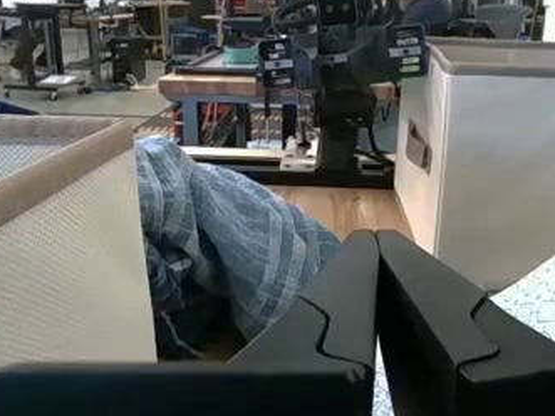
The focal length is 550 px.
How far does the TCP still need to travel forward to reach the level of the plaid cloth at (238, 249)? 22.1 centimeters
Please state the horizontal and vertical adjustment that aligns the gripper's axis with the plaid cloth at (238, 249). Left: 7.2 centimeters / down: 12.0 centimeters
